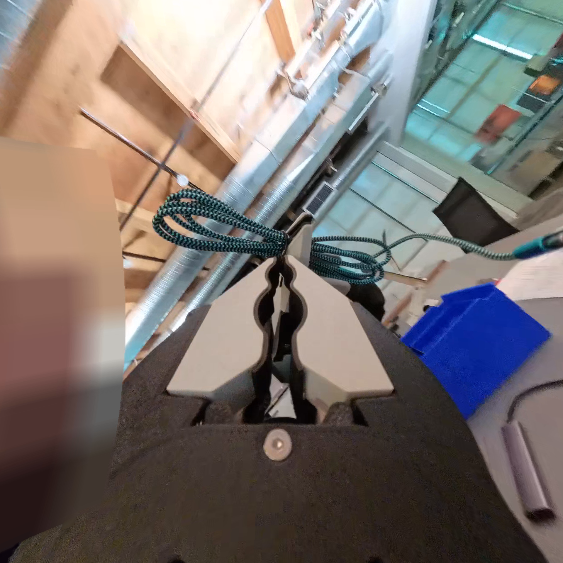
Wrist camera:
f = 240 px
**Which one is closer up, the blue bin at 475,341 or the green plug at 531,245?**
green plug

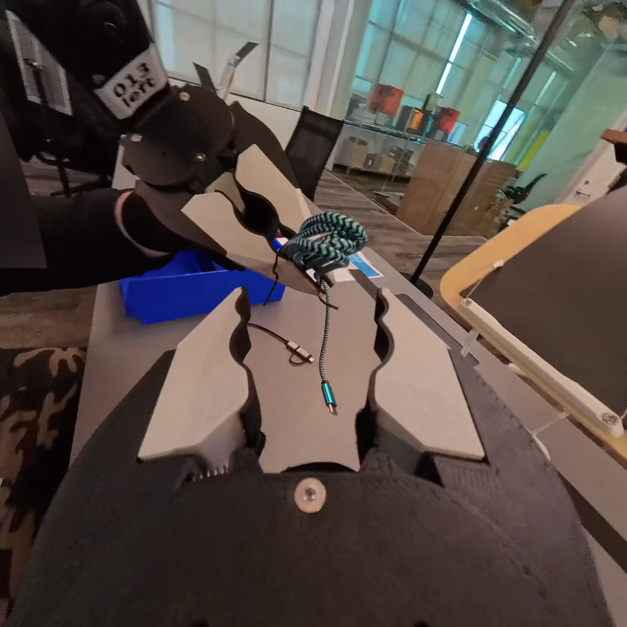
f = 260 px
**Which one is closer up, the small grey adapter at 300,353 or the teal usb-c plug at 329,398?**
teal usb-c plug

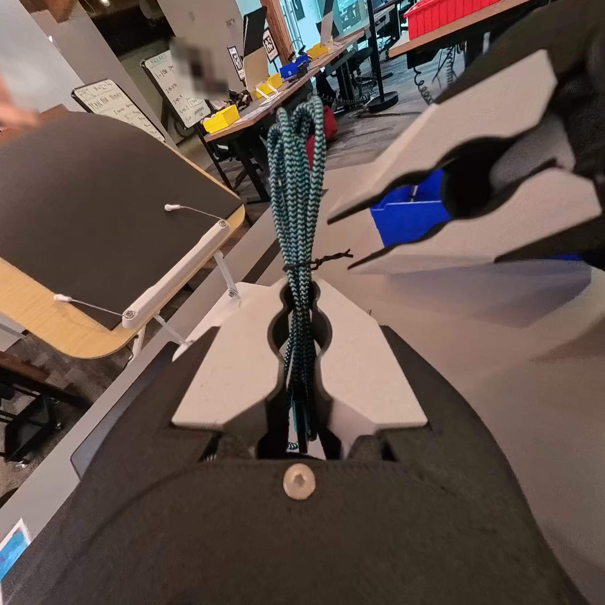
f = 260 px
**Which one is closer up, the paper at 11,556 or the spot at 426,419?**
spot at 426,419

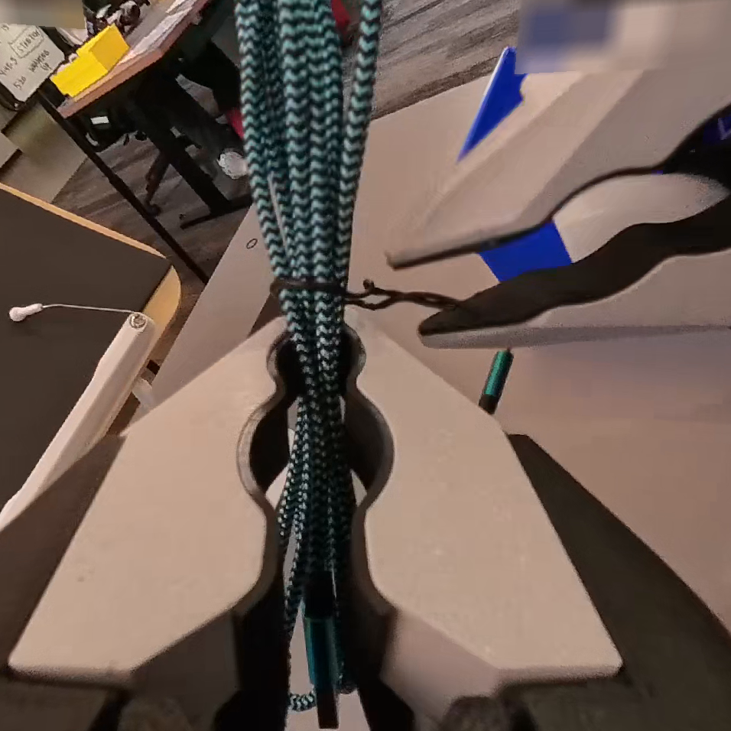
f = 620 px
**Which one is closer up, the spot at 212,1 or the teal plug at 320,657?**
teal plug at 320,657

